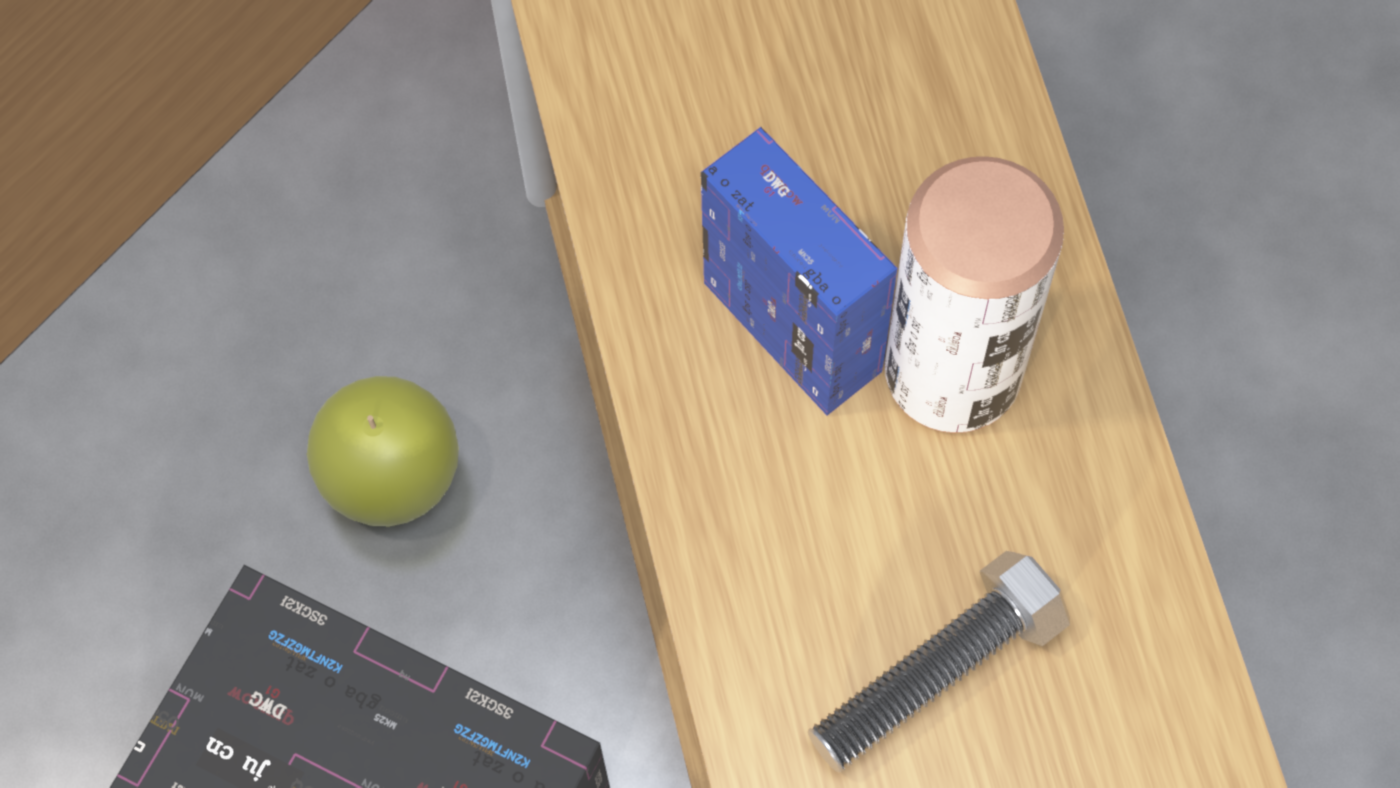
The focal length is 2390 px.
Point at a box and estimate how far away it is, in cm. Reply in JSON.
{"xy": [795, 270], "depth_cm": 83.7}
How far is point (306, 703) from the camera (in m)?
0.987
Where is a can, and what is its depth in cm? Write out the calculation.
Location: (970, 291)
Endpoints: (898, 273), (1041, 314)
Span in the image = √((1041 − 898)² + (314 − 273)²) = 149 px
Physical span ≈ 5.2 cm
Distance from the camera = focal length × physical span ÷ span in the image = 2390 × 5.2 ÷ 149 = 83.4 cm
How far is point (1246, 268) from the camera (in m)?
1.159
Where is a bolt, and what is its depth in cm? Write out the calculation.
Location: (947, 657)
Endpoints: (820, 754), (1050, 578)
Span in the image = √((1050 − 820)² + (754 − 578)²) = 290 px
Physical span ≈ 10.5 cm
Distance from the camera = focal length × physical span ÷ span in the image = 2390 × 10.5 ÷ 290 = 86.5 cm
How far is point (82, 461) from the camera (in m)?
1.130
